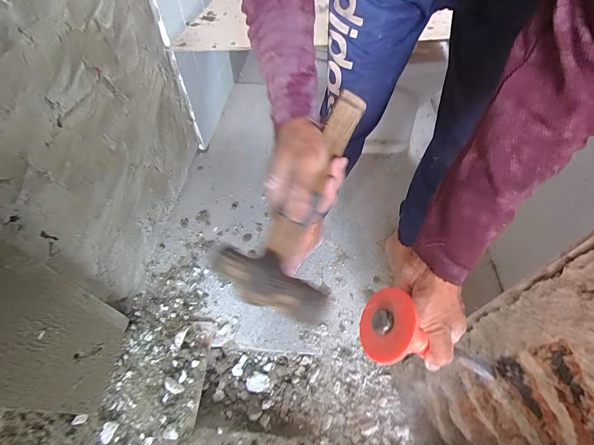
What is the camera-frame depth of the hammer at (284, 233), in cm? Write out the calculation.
Edges: (340, 90), (261, 305)
True size across the view: about 24.6 cm
Size in pixels = sqrt((340 - 261)^2 + (305 - 90)^2) = 229 px
Focal length: about 290 px
Distance = focal length * true size / size in pixels = 290 * 24.6 / 229 = 31.2 cm
